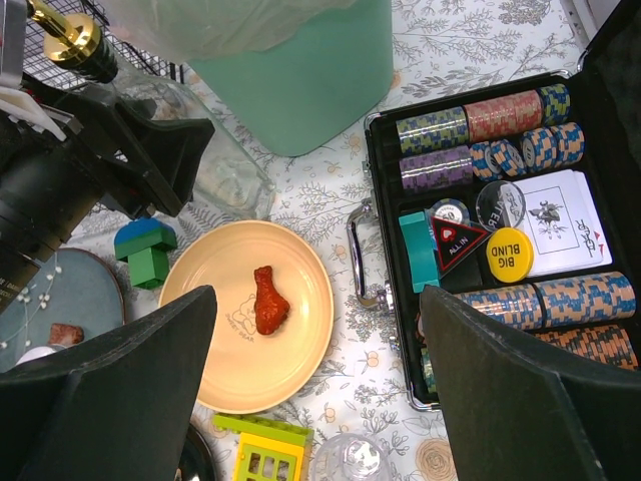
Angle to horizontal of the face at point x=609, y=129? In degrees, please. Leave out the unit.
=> 7
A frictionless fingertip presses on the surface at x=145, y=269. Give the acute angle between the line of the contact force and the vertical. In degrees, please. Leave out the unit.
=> 2
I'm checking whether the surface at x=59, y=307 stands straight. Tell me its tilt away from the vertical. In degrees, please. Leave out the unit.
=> 87
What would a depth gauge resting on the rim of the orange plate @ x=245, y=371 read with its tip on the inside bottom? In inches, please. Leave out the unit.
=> 0.9
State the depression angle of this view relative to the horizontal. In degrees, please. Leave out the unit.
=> 69
